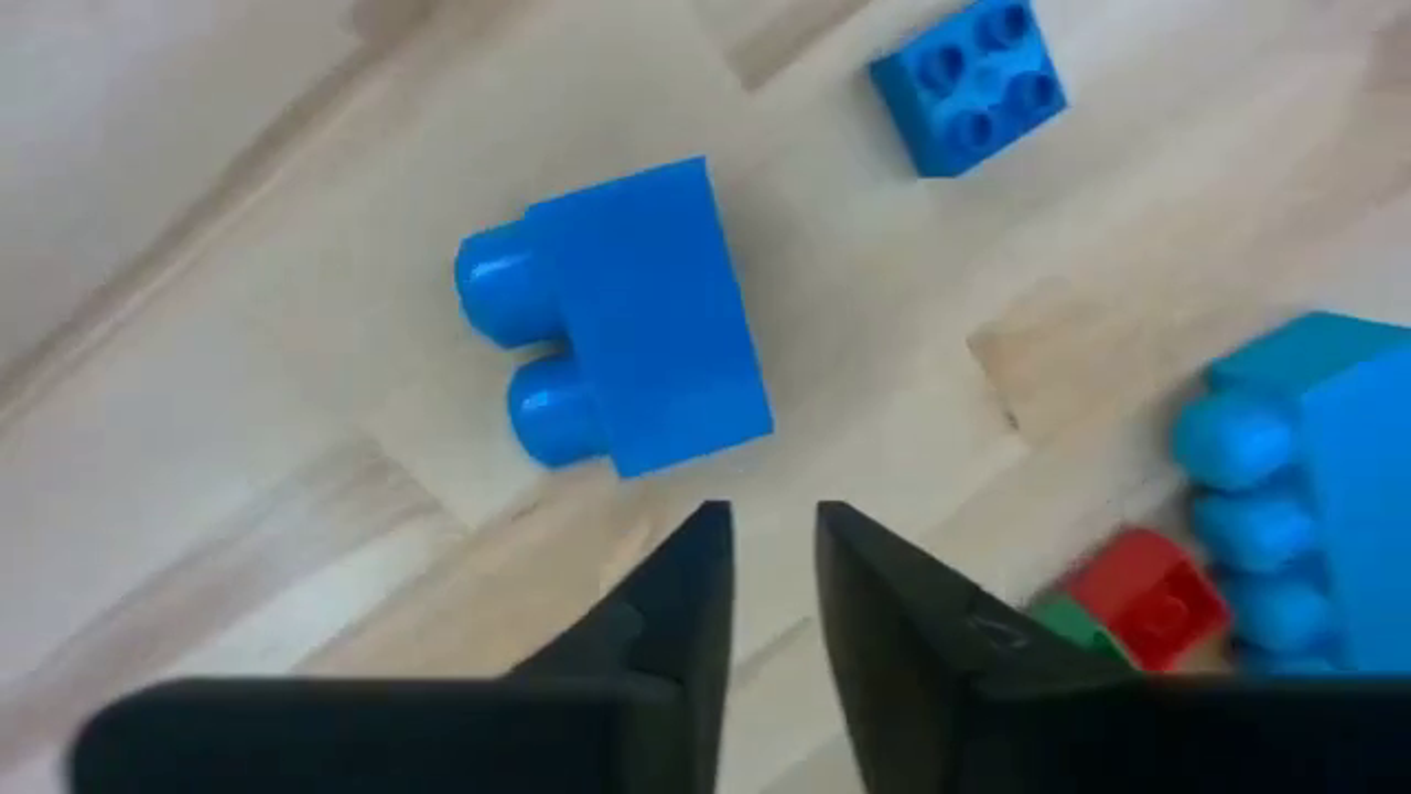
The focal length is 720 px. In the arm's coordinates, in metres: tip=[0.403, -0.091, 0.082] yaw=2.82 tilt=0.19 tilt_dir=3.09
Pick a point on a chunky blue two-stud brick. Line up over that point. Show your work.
Chunky blue two-stud brick: at (622, 349)
Where the gripper would land: (715, 421)
Error right in the picture ≈ -0.019 m
Error up in the picture ≈ 0.017 m
Picture right, in the arm's axes = (cos(yaw), sin(yaw)) = (cos(2.82), sin(2.82)) = (-0.949, 0.316)
Picture up, in the arm's axes = (-sin(yaw), cos(yaw)) = (-0.316, -0.949)
Move = error right * picture right + error up * picture up = -0.019 * (-0.949, 0.316) + 0.017 * (-0.316, -0.949) = (0.013, -0.022) m
New position = tip + move = (0.403, -0.091) + (0.013, -0.022) = (0.416, -0.113) m
Length of the move = sqrt(0.013^2 + (-0.022)^2) = 0.026 m
Lined up already (within 0.02 m)? 0.026 >= 0.02, so no
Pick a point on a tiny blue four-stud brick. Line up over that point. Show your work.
Tiny blue four-stud brick: at (966, 82)
Where the gripper would land: (715, 421)
Error right in the picture ≈ 0.058 m
Error up in the picture ≈ 0.072 m
Picture right, in the arm's axes = (cos(yaw), sin(yaw)) = (cos(2.82), sin(2.82)) = (-0.949, 0.316)
Picture up, in the arm's axes = (-sin(yaw), cos(yaw)) = (-0.316, -0.949)
Move = error right * picture right + error up * picture up = 0.058 * (-0.949, 0.316) + 0.072 * (-0.316, -0.949) = (-0.078, -0.050) m
New position = tip + move = (0.403, -0.091) + (-0.078, -0.050) = (0.325, -0.141) m
Length of the move = sqrt((-0.078)^2 + (-0.050)^2) = 0.093 m
Lined up already (within 0.02 m)? 0.093 >= 0.02, so no
